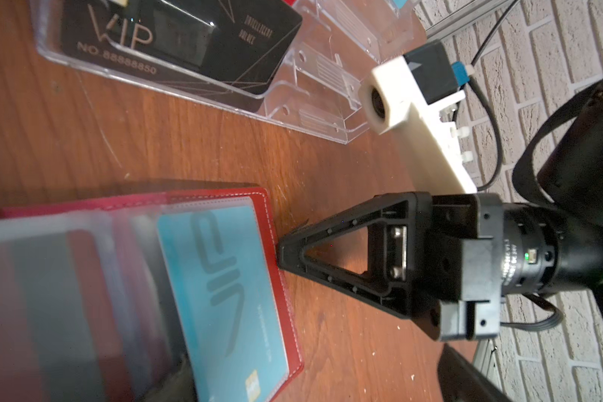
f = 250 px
Robot, how far are your fingertips from the card holder @ x=237, y=282, in millimetres? No need to be exact. Right now, the card holder @ x=237, y=282 is 51mm from the gripper tips.
Is the black card @ x=178, y=32 beyond where the jaws end up after a 120mm advance along their pointing direction? (Y/N) N.
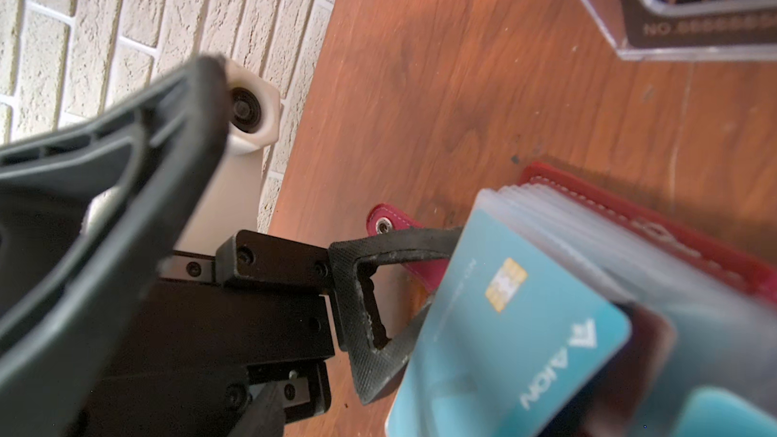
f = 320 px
Robot, how far are your fingertips from the red leather-like booklet card holder @ x=640, y=215, in millimetres? No need to be exact. Right now, the red leather-like booklet card holder @ x=640, y=215 is 87mm from the gripper tips.
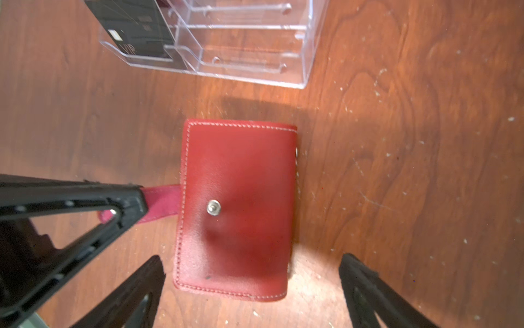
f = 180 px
Robot, how far are your fingertips from the card holder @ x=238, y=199, in millimetres? No need to be exact. Right now, the card holder is 35mm from the gripper tips.
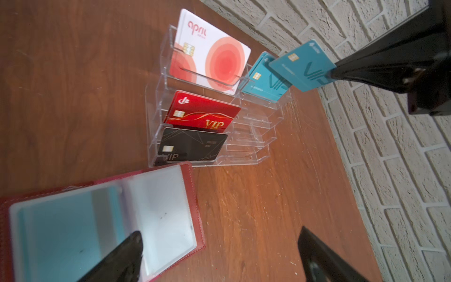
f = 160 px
Robot, how far are your fingertips from the teal card @ x=301, y=65, in millimetres? No need to be exact. Right now, the teal card @ x=301, y=65 is 195mm from the gripper tips.
